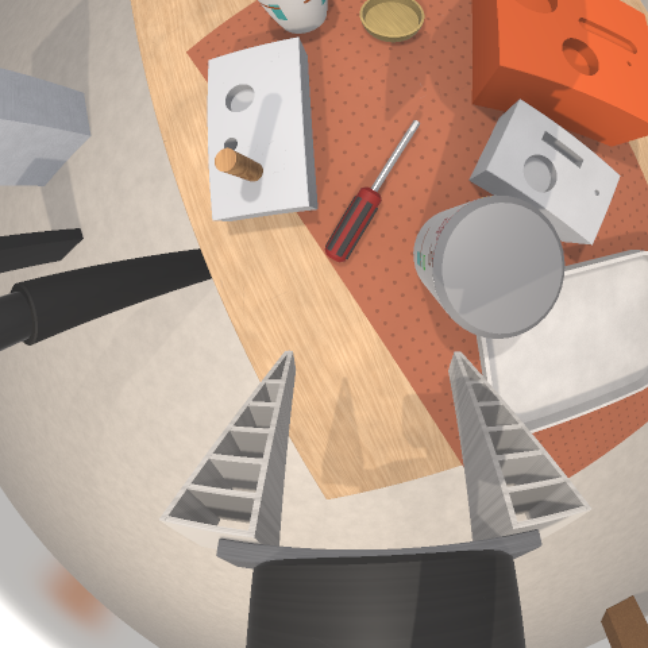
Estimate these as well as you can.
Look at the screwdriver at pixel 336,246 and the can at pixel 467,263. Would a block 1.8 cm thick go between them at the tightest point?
Yes.
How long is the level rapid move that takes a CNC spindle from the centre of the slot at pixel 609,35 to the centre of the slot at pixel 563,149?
11.0 cm.
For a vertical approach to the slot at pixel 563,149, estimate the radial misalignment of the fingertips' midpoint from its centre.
18.3 cm.
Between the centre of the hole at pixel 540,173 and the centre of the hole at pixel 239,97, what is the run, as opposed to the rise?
22.7 cm.
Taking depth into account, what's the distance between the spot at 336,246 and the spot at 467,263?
11.8 cm.
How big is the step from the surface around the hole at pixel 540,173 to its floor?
1.0 cm.
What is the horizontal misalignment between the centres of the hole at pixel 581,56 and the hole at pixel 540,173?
9.5 cm.
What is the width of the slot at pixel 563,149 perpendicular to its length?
0.9 cm.
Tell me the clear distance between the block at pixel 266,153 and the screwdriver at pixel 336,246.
2.1 cm.
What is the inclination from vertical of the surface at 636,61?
89°.
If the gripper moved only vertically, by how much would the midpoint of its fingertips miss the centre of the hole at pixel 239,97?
19.6 cm.
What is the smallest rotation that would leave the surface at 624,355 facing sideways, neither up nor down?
90°.
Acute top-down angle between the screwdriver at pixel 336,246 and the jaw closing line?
60°.
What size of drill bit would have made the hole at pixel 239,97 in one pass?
2.5 cm.
